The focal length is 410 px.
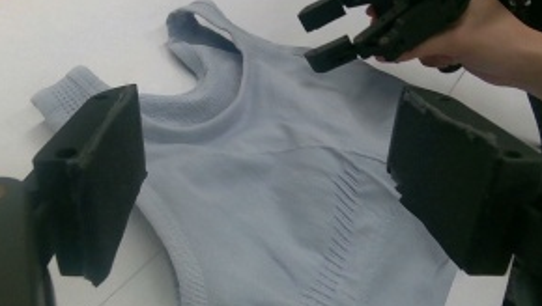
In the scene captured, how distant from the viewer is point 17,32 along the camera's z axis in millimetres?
344

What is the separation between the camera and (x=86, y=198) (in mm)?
75

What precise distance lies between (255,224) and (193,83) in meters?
0.15

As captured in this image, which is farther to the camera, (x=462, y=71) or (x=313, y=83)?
(x=462, y=71)

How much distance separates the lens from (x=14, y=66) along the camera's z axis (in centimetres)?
31.7

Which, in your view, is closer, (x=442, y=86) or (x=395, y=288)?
(x=395, y=288)

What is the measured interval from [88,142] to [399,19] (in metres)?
0.29

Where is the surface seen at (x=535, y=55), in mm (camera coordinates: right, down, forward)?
(215, -80, 345)

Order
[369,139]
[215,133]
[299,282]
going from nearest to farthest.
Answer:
[299,282] → [215,133] → [369,139]

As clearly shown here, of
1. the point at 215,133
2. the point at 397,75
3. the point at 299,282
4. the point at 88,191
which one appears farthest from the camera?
the point at 397,75

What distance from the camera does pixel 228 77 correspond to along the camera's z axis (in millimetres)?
372

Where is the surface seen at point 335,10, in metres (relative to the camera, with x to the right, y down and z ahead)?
(0.060, -0.134, 0.386)

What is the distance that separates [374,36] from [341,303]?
203 millimetres

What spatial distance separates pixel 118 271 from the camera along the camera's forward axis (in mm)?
237

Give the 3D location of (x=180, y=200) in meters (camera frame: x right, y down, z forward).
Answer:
(-0.064, 0.033, 0.281)

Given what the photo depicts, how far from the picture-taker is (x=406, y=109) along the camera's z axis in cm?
10.7

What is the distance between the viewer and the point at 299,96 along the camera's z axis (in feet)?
1.29

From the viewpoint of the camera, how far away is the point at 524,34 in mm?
346

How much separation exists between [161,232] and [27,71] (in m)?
0.18

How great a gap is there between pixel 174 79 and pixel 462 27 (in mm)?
245

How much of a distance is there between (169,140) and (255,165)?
0.07 meters

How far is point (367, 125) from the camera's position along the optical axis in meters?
0.39

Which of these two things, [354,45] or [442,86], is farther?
[442,86]
